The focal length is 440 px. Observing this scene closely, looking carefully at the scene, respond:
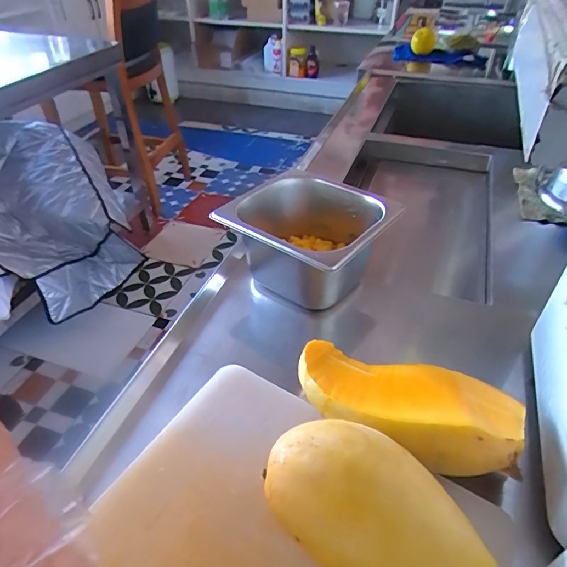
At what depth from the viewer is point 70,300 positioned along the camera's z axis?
1482 millimetres

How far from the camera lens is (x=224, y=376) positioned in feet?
1.460

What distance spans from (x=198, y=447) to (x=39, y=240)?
1.574 metres

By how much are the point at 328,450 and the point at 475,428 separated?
11.3 cm

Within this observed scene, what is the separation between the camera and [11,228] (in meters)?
1.642

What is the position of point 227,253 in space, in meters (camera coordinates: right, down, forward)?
(-0.267, -0.146, 2.091)

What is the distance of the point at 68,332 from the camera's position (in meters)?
1.662

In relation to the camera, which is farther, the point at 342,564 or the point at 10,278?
the point at 10,278

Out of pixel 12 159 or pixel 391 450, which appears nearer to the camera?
pixel 391 450

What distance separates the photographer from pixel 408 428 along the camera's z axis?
328mm

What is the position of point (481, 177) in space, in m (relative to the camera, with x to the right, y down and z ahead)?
(0.408, -0.218, 0.898)

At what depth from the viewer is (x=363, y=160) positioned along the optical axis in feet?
3.284

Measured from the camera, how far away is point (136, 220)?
7.104 feet

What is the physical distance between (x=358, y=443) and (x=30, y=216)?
1.694 meters

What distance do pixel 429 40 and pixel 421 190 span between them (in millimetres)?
753

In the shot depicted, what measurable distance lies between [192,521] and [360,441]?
0.487 ft

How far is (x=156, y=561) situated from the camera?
311 millimetres

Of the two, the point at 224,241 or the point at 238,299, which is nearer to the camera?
the point at 238,299

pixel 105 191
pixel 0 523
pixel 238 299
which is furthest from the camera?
pixel 105 191

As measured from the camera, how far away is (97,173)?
1.739m

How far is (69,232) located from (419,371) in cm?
154.4

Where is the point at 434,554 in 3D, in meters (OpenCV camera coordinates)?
(0.087, 0.158, 0.253)

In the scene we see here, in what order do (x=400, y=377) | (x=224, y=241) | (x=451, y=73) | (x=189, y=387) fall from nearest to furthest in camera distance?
(x=400, y=377) < (x=189, y=387) < (x=451, y=73) < (x=224, y=241)
